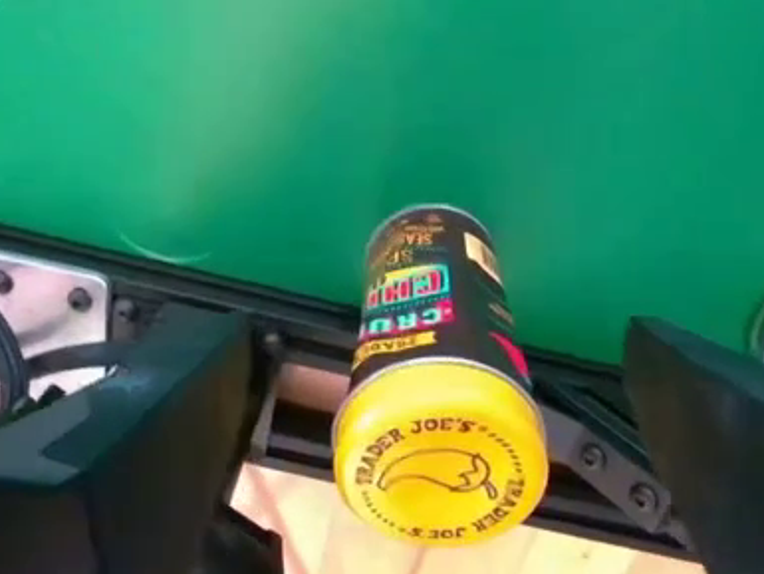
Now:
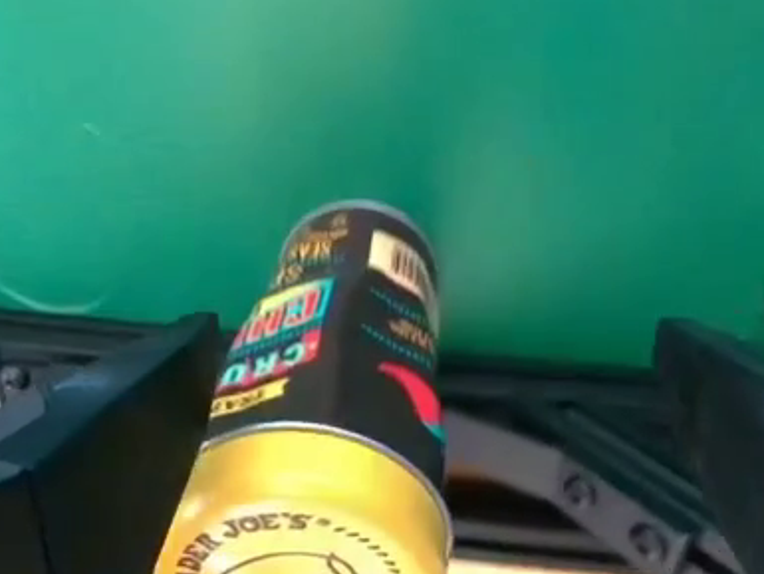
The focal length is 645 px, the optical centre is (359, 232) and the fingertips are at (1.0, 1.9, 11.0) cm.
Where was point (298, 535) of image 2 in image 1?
[453, 436]
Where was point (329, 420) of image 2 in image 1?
[475, 359]
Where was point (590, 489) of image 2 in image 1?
[602, 455]
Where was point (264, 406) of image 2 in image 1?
[420, 348]
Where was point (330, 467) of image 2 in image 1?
[476, 390]
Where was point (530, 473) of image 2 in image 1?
[553, 438]
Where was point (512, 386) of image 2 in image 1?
[543, 371]
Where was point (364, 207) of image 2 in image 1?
[450, 210]
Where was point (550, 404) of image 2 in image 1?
[571, 388]
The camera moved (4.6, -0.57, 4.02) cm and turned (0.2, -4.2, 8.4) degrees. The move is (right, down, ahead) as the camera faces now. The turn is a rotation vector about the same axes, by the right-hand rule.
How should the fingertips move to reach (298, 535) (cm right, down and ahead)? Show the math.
Same point in image 1: (453, 436)
Lens distortion: small
Without the rotation = (453, 436) rotated by (-0.2, 4.2, -8.4) degrees = (531, 422)
Disparity in x = 531 - 298 = 233 px
Pixels from centre = 531 - 359 = 172 px
Depth = (focal length · move right - pixels from centre · move ahead) / disparity = (645 · 4.6 - 172 · 4.02) / 233 = (2967 - 691.44) / 233 = 2275.56 / 233 = 9.8 cm
Right of the camera = (x - centre x) · depth / focal length = (298 - 359) · 9.8 / 645 = -0.9 cm
Down from the camera = (y - centre y) · depth / focal length = (535 - 232) · 9.8 / 645 = 4.6 cm
Offset = (right, down, depth) - fingertips = (-0.9, 4.6, 9.8) - (1.0, 1.9, 11.0) = (-1.9, 2.7, -1.2) cm
Would the fingertips close on that exact spot? no
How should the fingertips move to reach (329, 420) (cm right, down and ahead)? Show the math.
Same point in image 1: (475, 359)
Lens distortion: small
Without the rotation = (475, 359) rotated by (-0.2, 4.2, -8.4) degrees = (542, 341)
Disparity in x = 542 - 329 = 213 px
Pixels from centre = 542 - 359 = 183 px
Depth = (focal length · move right - pixels from centre · move ahead) / disparity = (645 · 4.6 - 183 · 4.02) / 213 = (2967 - 735.66) / 213 = 2231.34 / 213 = 10.5 cm
Right of the camera = (x - centre x) · depth / focal length = (329 - 359) · 10.5 / 645 = -0.5 cm
Down from the camera = (y - centre y) · depth / focal length = (420 - 232) · 10.5 / 645 = 3.1 cm
Offset = (right, down, depth) - fingertips = (-0.5, 3.1, 10.5) - (1.0, 1.9, 11.0) = (-1.5, 1.2, -0.5) cm
Would the fingertips close on that exact spot? yes
